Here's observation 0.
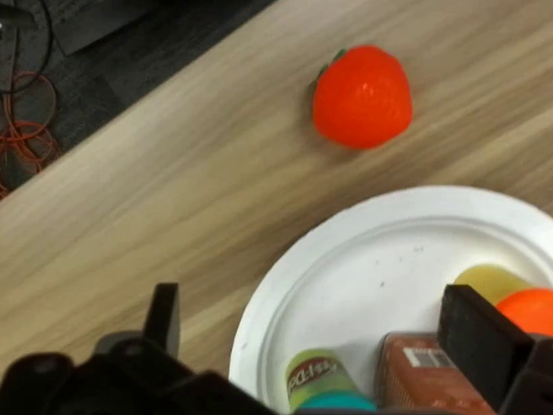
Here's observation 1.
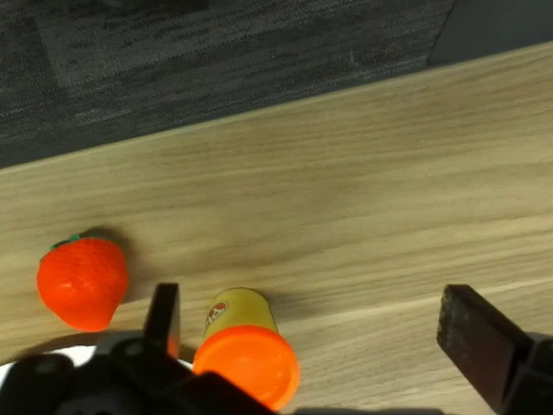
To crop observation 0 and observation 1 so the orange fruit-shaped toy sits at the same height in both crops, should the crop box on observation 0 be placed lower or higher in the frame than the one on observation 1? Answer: higher
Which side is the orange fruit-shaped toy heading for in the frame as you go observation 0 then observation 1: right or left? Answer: left
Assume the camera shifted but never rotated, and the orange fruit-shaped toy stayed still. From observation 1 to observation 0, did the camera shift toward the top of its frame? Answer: no
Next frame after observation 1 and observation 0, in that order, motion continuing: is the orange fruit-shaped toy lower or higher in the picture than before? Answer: higher
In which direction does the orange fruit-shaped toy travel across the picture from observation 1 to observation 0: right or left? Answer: right
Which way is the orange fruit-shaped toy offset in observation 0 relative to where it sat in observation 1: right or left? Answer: right
